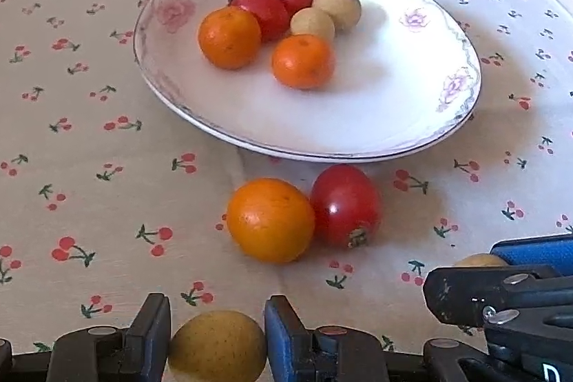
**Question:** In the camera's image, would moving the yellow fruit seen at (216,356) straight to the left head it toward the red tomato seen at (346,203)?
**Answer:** no

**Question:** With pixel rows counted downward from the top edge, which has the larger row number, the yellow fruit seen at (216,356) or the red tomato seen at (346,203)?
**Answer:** the yellow fruit

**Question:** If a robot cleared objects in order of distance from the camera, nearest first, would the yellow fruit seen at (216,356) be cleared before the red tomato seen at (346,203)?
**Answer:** yes

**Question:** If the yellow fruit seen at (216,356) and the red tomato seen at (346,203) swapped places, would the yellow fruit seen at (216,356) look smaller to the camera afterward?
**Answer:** yes

